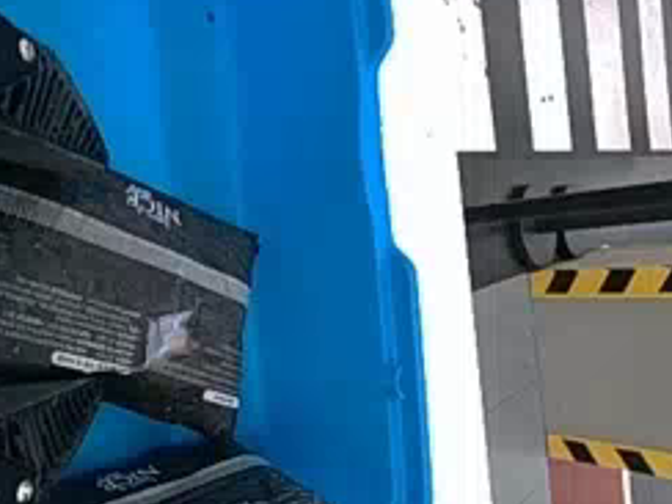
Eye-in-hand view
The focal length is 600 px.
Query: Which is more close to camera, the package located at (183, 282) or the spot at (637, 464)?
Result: The package located at (183, 282).
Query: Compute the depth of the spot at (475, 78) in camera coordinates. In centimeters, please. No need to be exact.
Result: Roughly 204 cm.
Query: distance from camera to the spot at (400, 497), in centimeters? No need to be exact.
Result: Roughly 24 cm.
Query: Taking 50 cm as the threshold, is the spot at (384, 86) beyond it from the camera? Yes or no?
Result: No.
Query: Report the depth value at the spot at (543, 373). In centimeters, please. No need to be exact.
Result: Roughly 228 cm.
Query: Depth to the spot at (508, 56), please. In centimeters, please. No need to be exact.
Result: Roughly 224 cm.
